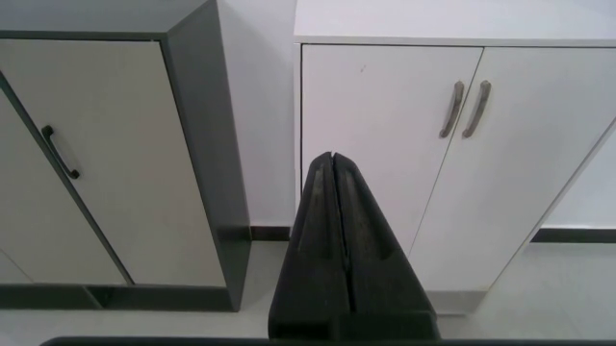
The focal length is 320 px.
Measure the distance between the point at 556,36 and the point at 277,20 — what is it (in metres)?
0.427

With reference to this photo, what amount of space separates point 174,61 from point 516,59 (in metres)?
0.421

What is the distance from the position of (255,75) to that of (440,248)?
1.702ft

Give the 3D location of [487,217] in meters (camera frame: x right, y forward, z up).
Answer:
(0.330, 0.576, -0.075)

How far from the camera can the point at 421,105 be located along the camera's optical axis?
1.377ft

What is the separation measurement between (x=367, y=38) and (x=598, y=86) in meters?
0.316

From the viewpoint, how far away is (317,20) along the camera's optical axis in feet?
1.372

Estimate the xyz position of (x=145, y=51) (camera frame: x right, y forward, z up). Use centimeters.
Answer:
(-19.2, 37.3, 15.0)

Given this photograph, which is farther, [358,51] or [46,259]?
[46,259]

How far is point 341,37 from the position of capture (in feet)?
1.228

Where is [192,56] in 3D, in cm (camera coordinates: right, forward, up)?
(-16.3, 44.7, 17.2)

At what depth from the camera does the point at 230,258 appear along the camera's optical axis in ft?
2.364

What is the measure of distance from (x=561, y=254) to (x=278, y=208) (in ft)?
2.874

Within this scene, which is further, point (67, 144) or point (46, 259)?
point (46, 259)

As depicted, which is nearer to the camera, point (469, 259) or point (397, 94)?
point (397, 94)

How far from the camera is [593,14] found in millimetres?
454

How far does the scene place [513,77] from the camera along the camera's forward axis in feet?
1.311

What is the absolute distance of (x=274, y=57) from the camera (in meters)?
0.625

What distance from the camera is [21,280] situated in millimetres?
715

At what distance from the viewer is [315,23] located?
411 mm

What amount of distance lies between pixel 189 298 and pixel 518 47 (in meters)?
0.838
